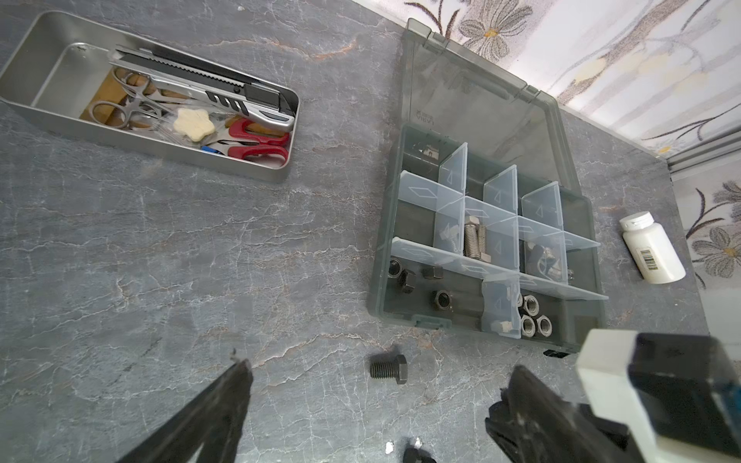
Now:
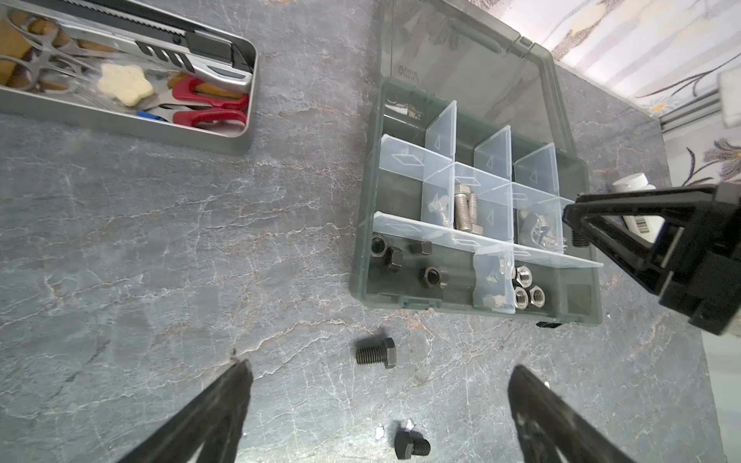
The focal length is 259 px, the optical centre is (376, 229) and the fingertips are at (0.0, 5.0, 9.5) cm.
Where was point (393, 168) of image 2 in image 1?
[410, 199]
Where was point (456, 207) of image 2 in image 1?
[466, 236]
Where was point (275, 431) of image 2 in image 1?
[294, 435]
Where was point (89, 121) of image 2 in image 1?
[163, 153]
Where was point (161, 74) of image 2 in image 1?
[221, 116]
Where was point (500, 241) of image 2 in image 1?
[507, 269]
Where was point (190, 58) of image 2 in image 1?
[246, 104]
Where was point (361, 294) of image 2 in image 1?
[377, 310]
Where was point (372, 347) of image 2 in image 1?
[385, 362]
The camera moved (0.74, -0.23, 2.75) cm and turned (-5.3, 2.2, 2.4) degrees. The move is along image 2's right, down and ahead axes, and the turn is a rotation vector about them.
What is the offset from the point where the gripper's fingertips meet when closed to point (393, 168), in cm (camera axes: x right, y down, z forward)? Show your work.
Same point in image 1: (410, 199)
Lens distortion: small
Corrected for the turn = (410, 199) rotated by (5.3, -2.2, -2.4) degrees = (399, 173)
Disparity in x = 399 - 393 = 6 px, too small to triangulate
Depth by eye ≈ 26.6 cm
Right of the camera ≈ 1.7 cm
Down from the camera ≈ -5.8 cm
From the fingertips = (right, down, depth) - fingertips = (1.7, -5.8, 26.6) - (0.0, 5.0, 9.5) = (1.7, -10.8, 17.1) cm
Between the fingers? no
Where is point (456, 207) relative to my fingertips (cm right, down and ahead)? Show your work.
Same point in image 1: (466, 236)
Lens distortion: small
Corrected for the turn = (466, 236) rotated by (5.3, -2.2, -2.4) degrees = (455, 209)
Disparity in y = 209 - 207 = 2 px, too small to triangulate
Depth by eye ≈ 28.1 cm
Right of the camera ≈ 8.6 cm
Down from the camera ≈ -2.2 cm
From the fingertips = (right, down, depth) - fingertips = (8.6, -2.2, 28.1) - (0.0, 5.0, 9.5) = (8.6, -7.2, 18.6) cm
Between the fingers? no
